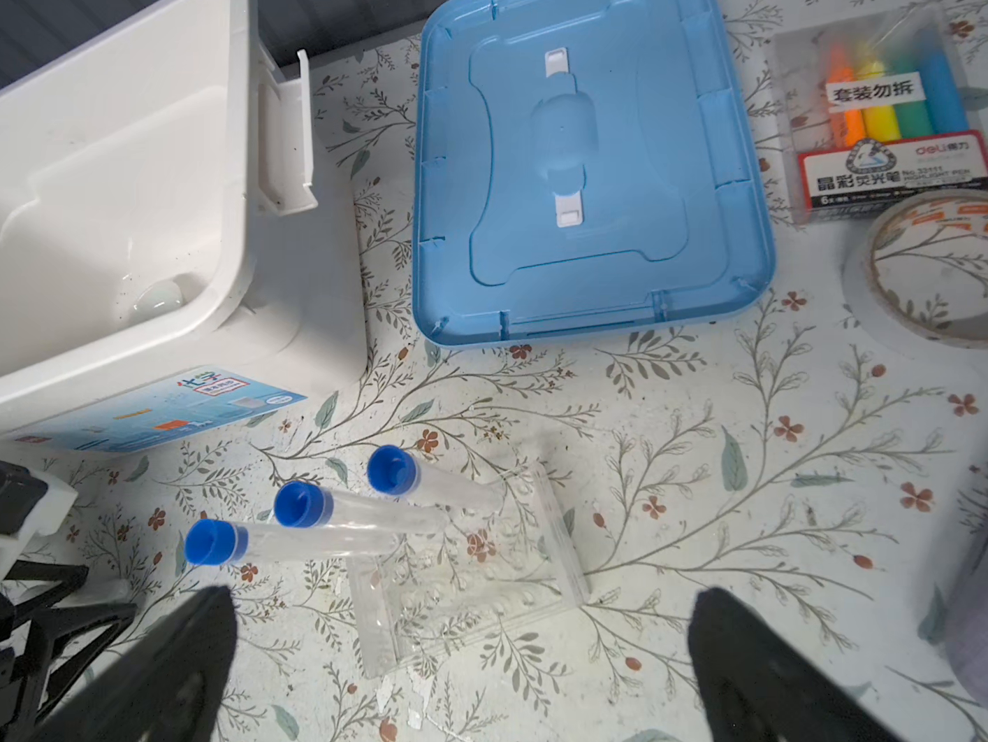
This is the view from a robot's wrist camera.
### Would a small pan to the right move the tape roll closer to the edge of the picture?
no

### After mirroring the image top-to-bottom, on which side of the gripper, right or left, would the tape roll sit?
right

